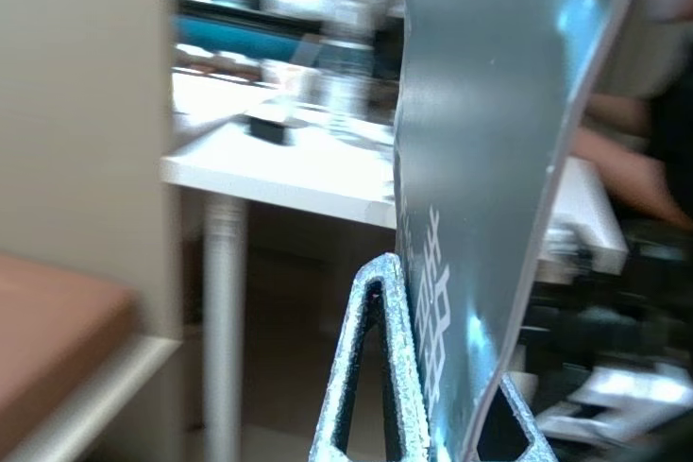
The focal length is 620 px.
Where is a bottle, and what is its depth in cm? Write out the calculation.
Location: (346, 60)
Endpoints: (320, 62), (372, 62)
Apparent size = 372 - 320 = 52 px
True size ≈ 8.8 cm
Depth = focal length · true size / apparent size = 620 · 8.8 / 52 = 104.9 cm
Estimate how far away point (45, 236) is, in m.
0.941
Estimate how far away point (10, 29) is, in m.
0.797
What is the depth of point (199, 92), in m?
1.070
